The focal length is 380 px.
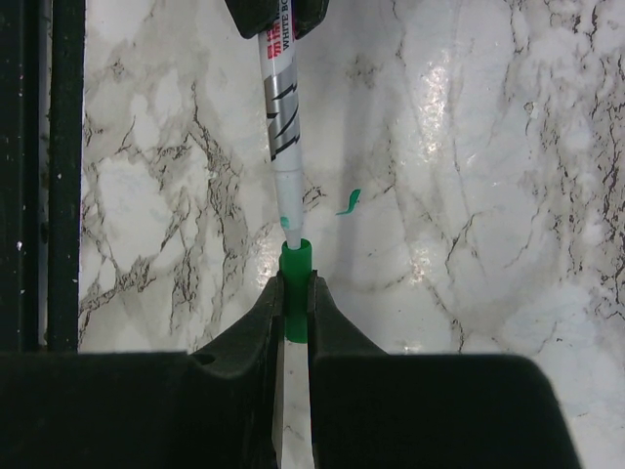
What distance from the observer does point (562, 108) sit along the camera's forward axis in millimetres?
161

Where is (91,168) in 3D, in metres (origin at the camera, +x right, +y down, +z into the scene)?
(-0.116, -0.035, 0.197)

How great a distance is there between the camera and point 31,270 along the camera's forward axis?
20.9 cm

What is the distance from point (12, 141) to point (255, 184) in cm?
13.5

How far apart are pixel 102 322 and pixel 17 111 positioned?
11.9 cm

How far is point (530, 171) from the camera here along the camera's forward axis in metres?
0.17

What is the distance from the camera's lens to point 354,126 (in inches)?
6.88

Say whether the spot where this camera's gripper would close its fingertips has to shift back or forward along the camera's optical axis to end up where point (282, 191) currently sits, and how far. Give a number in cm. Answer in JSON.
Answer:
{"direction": "back", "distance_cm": 2.9}

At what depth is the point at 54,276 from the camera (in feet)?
0.68

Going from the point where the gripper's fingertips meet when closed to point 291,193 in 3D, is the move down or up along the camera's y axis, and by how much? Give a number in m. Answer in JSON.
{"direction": "up", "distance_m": 0.033}

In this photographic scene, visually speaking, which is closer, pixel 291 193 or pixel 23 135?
pixel 291 193

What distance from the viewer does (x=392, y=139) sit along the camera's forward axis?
17.3 cm

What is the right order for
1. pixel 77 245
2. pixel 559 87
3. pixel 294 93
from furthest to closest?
pixel 77 245 → pixel 559 87 → pixel 294 93

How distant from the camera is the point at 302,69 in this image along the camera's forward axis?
0.18 meters

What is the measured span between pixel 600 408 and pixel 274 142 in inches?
7.20

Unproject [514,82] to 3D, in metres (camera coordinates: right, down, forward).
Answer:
(0.085, -0.066, 0.163)

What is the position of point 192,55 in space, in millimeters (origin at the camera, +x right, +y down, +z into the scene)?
(-59, -87, 184)

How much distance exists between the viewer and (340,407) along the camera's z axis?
3.1 centimetres

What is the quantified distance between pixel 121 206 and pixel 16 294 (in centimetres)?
8.1

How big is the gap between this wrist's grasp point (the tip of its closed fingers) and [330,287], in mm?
37

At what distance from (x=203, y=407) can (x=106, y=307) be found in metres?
0.19

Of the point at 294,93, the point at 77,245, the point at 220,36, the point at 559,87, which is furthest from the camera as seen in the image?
the point at 77,245

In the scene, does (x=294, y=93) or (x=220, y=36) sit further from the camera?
(x=220, y=36)

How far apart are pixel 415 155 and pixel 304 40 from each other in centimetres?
7.3

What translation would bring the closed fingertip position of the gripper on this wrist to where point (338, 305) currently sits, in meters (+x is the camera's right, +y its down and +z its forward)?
(0.017, 0.013, 0.035)

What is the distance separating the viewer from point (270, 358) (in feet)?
0.27

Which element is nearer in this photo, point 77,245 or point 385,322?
point 385,322
